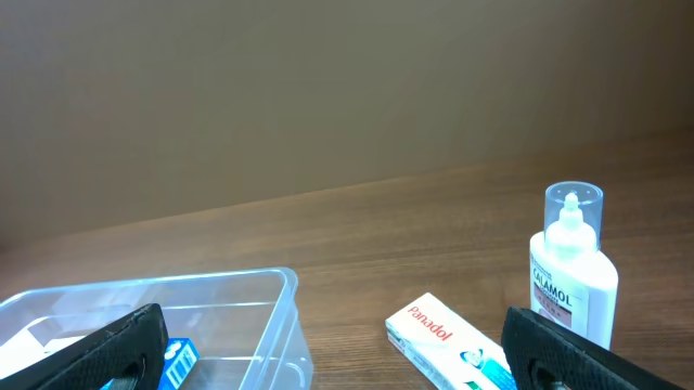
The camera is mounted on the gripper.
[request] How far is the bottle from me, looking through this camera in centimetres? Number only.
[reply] 21
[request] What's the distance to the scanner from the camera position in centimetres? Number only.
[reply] No scanner in view.
